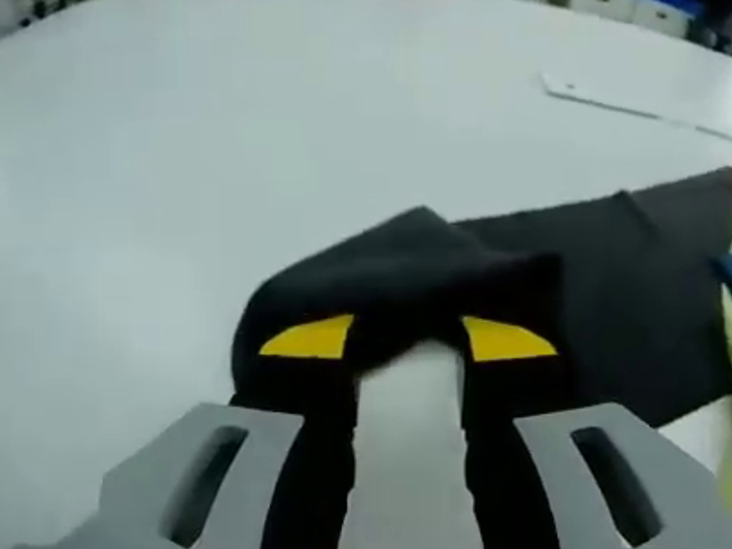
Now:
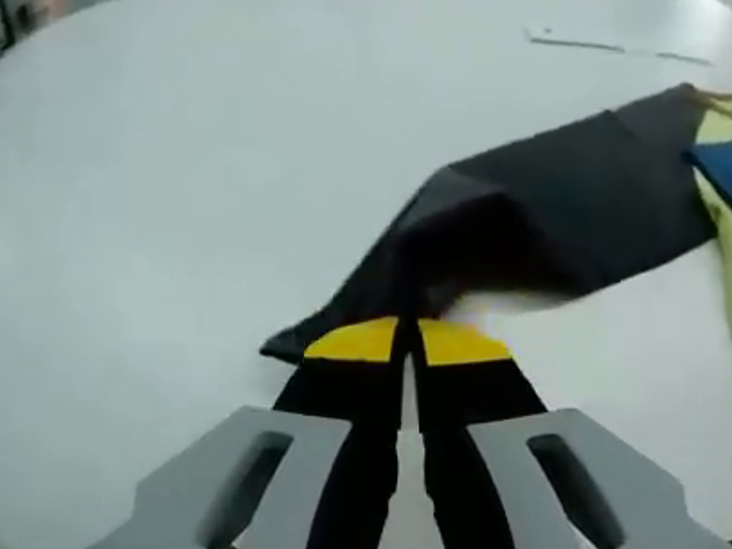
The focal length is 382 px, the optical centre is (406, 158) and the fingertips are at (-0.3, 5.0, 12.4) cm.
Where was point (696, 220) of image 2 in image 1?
[715, 364]
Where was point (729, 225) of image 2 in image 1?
out of view
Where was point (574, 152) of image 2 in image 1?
[576, 243]
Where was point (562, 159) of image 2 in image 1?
[560, 250]
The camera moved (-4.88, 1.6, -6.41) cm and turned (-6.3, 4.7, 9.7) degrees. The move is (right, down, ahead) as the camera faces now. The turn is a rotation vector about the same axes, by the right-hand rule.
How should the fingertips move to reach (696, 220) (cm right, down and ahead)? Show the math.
In image 1: (715, 364)
Lens distortion: too large to triangulate
Depth by eye ≈ 19.7 cm
Right of the camera ≈ 19.3 cm
Down from the camera ≈ 4.1 cm
Offset = (right, down, depth) - fingertips = (19.3, 4.1, 19.7) - (-0.3, 5.0, 12.4) = (19.6, -0.9, 7.3) cm
Would closing now pinch that exact spot? no
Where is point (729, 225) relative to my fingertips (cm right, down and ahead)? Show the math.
In image 1: out of view, so can't triangulate
Depth by eye ≈ 18.1 cm
Right of the camera ≈ 21.3 cm
Down from the camera ≈ 4.5 cm
Offset = (right, down, depth) - fingertips = (21.3, 4.5, 18.1) - (-0.3, 5.0, 12.4) = (21.6, -0.5, 5.7) cm
Would closing now pinch that exact spot? no
